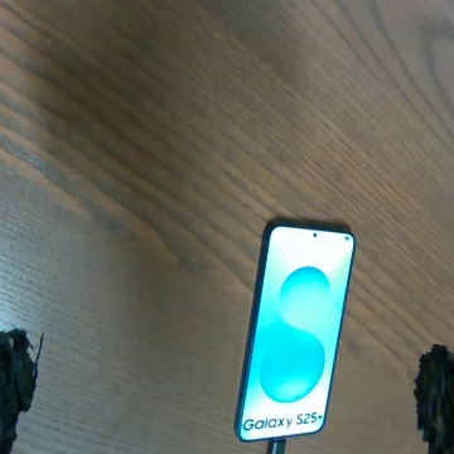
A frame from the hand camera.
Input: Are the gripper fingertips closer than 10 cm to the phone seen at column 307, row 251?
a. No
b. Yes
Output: a
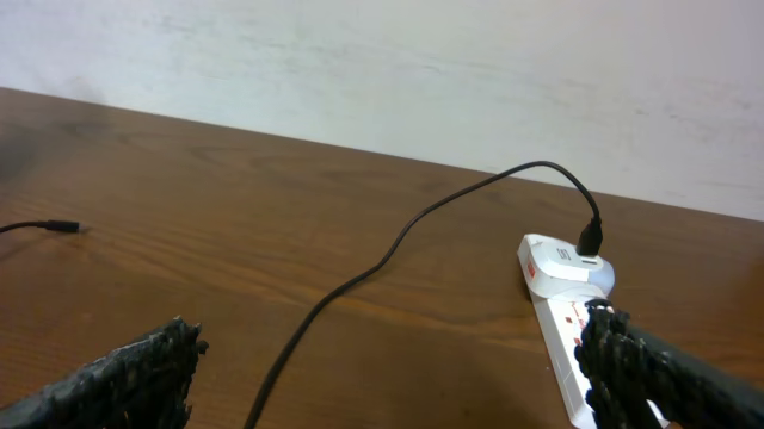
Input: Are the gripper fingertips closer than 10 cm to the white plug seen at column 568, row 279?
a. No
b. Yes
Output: a
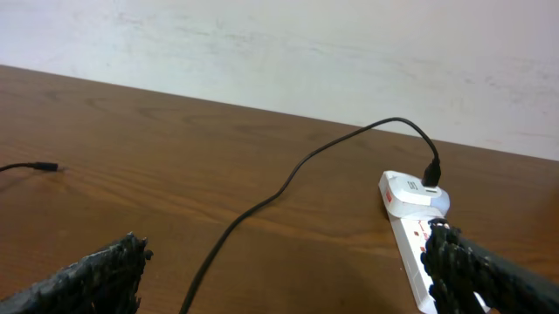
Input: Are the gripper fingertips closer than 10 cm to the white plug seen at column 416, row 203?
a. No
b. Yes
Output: a
